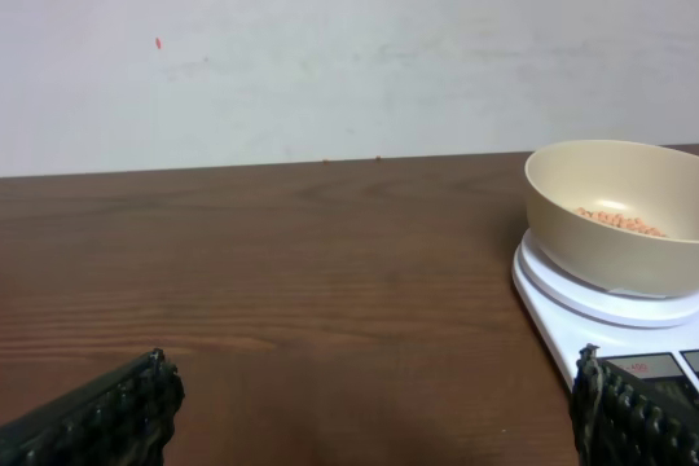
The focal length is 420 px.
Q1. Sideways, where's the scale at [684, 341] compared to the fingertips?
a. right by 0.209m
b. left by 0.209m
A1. a. right by 0.209m

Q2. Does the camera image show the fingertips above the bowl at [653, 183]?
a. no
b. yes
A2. a. no

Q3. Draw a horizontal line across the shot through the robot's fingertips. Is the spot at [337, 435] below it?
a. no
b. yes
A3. b. yes

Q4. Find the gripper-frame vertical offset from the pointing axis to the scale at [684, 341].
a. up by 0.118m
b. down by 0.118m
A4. b. down by 0.118m

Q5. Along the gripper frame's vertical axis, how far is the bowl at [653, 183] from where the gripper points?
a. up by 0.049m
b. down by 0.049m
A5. b. down by 0.049m

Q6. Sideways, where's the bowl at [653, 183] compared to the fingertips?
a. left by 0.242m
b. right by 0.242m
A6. b. right by 0.242m

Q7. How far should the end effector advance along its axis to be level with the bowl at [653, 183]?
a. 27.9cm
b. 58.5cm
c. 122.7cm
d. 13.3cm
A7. a. 27.9cm

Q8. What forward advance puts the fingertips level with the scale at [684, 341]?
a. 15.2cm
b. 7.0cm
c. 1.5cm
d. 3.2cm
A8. a. 15.2cm

